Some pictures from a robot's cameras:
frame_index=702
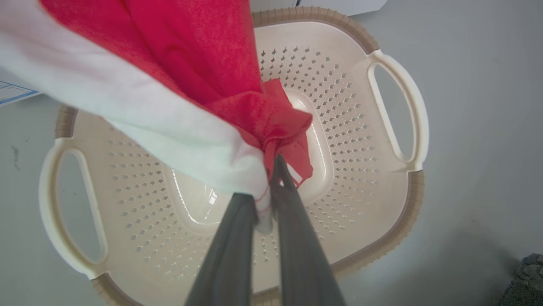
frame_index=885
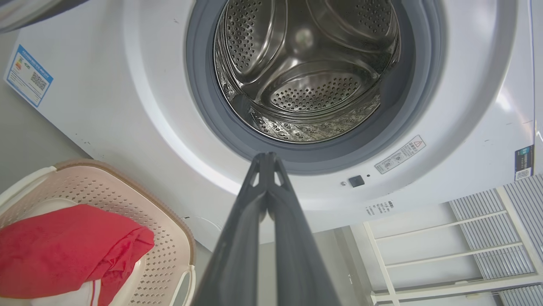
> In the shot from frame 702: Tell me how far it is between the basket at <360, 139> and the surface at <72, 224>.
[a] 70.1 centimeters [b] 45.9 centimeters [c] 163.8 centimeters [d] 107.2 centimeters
[b]
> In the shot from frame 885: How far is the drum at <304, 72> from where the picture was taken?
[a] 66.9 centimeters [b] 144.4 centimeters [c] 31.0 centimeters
[a]
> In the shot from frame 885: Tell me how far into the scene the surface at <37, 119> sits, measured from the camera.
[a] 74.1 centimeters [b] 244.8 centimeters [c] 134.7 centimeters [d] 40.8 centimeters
[d]
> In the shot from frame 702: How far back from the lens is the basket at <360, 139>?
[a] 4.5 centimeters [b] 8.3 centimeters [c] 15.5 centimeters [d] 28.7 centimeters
[d]
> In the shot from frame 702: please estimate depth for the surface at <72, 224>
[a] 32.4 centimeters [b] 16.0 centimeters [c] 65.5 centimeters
[a]
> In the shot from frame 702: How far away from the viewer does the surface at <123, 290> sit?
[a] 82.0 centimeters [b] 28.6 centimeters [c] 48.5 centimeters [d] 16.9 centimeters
[d]
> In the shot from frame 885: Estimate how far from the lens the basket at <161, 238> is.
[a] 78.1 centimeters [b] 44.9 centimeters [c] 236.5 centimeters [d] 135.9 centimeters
[b]
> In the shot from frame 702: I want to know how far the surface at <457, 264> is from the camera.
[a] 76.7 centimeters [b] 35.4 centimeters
[b]
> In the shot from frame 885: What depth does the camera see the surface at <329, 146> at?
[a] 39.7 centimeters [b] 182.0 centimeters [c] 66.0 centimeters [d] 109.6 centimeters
[a]
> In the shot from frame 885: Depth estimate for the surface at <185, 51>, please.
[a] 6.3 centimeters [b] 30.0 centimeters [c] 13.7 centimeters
[b]
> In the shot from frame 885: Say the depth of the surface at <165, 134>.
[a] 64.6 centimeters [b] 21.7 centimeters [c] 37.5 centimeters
[c]
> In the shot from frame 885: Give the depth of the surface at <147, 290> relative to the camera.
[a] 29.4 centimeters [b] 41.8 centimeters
[b]
